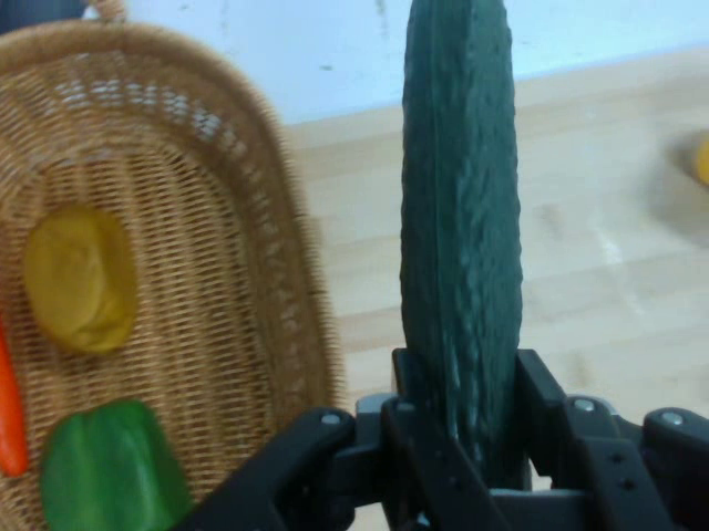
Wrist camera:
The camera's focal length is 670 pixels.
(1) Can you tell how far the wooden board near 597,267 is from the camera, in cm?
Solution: 42.6 centimeters.
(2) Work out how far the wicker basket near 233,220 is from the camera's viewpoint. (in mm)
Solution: 432 millimeters.
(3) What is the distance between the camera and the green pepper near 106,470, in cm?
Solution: 33.3 centimeters.
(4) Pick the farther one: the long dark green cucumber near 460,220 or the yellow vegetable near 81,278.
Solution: The yellow vegetable.
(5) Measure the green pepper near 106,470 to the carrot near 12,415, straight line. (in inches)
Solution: 3.6 inches.
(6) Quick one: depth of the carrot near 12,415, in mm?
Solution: 387 millimeters.
